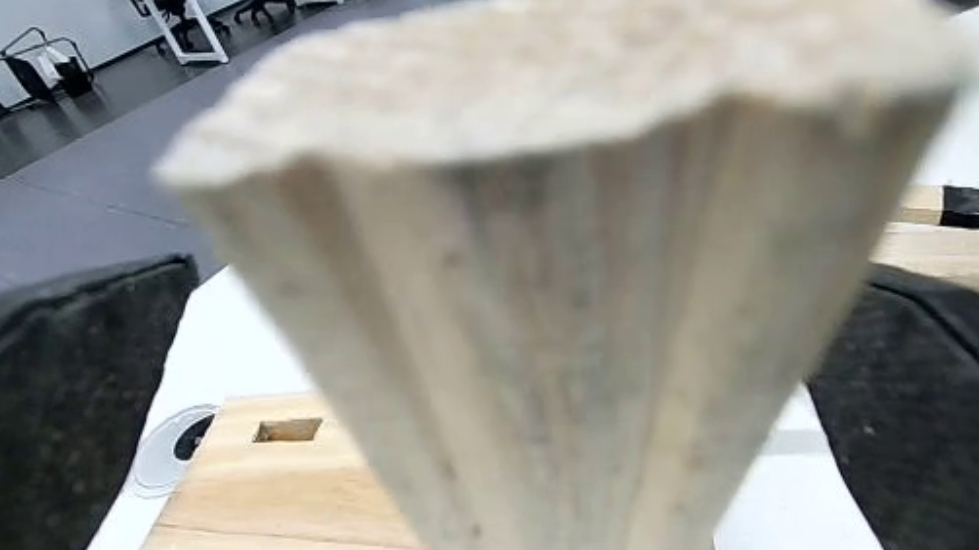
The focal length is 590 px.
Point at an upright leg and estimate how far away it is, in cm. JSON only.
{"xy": [584, 350], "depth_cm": 4.4}
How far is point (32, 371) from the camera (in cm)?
6.5
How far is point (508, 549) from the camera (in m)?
0.073
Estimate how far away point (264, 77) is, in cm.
5.0
